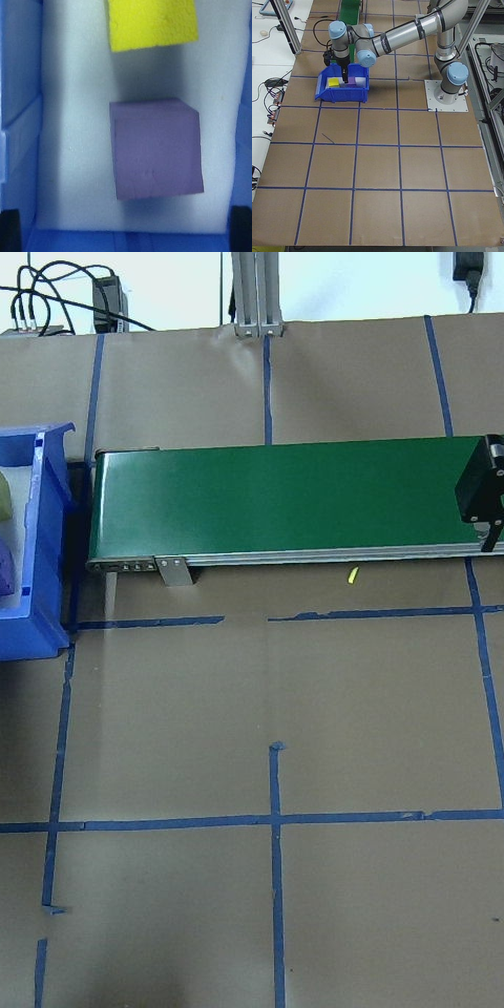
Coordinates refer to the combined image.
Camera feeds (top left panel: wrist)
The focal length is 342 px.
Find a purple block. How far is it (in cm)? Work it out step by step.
Pixel: (157, 148)
Edges: (112, 151), (200, 145)
Apparent size = sqrt((200 - 112)^2 + (151 - 145)^2) = 88 px
Real size ≈ 6.0 cm
Depth = focal length * real size / apparent size = 342 * 6.0 / 88 = 23.3 cm
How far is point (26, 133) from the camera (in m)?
0.24
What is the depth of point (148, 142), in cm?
23.5
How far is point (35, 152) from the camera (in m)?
0.28
